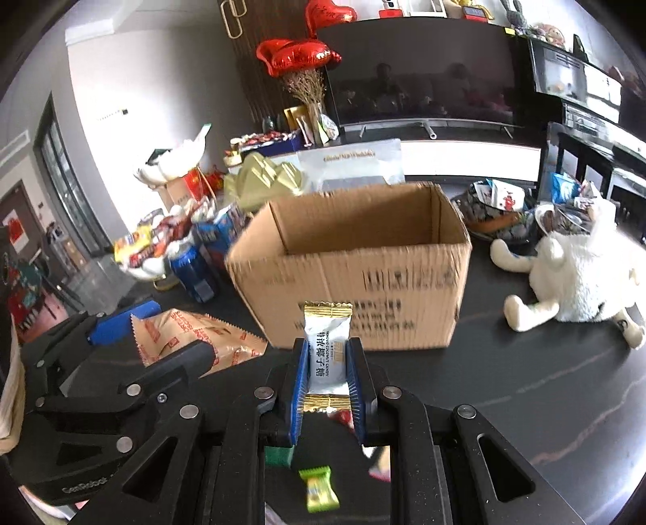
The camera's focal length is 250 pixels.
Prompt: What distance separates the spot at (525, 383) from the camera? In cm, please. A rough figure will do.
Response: 21 centimetres.

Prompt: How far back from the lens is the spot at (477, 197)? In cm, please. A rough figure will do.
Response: About 41 centimetres from the camera.

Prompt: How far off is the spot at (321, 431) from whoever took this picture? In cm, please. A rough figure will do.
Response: Its depth is about 24 centimetres.

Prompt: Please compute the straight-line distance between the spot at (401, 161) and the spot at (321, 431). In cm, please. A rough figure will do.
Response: It's about 44 centimetres.

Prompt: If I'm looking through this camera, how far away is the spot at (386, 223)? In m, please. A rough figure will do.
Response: 0.33 metres, roughly.

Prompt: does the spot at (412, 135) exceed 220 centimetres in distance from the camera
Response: No

